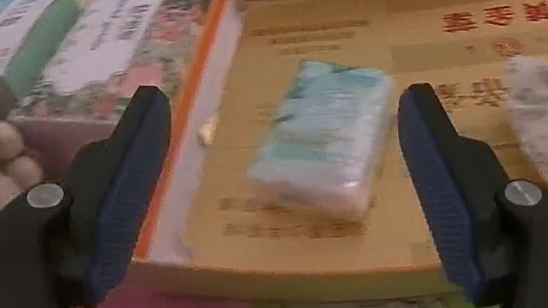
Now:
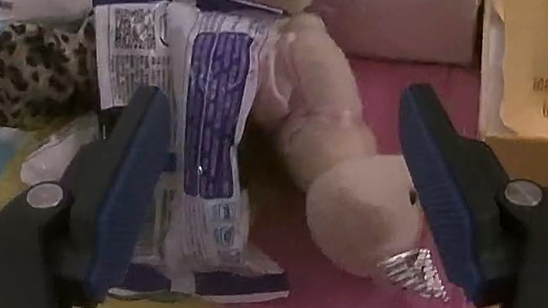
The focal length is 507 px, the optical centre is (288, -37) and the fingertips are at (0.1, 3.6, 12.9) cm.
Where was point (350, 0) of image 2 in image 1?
[55, 143]
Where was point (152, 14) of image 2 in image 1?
out of view
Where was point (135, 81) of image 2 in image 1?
out of view
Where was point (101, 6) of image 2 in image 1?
out of view
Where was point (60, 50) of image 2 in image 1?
out of view
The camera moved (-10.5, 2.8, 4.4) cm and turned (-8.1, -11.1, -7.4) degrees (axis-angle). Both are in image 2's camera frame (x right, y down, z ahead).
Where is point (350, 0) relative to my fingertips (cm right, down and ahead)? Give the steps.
In image 1: (55, 143)
Lens distortion: too large to triangulate
Depth ≈ 21.3 cm
Right of the camera = (x - centre x) * depth / focal length = (350 - 288) * 21.3 / 507 = 2.6 cm
Down from the camera = (y - centre y) * depth / focal length = (0 - (-37)) * 21.3 / 507 = 1.6 cm
From the fingertips = (right, down, depth) - fingertips = (2.6, 1.6, 21.3) - (0.1, 3.6, 12.9) = (2.5, -2.0, 8.4) cm
Would closing now pinch that exact spot? no
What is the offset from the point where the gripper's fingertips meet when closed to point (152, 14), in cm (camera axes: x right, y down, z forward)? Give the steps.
In image 1: out of view, so can't triangulate
Depth ≈ 18.2 cm
Right of the camera = (x - centre x) * depth / focal length = (152 - 288) * 18.2 / 507 = -4.9 cm
Down from the camera = (y - centre y) * depth / focal length = (14 - (-37)) * 18.2 / 507 = 1.8 cm
From the fingertips = (right, down, depth) - fingertips = (-4.9, 1.8, 18.2) - (0.1, 3.6, 12.9) = (-5.0, -1.8, 5.3) cm
Would closing now pinch that exact spot? no
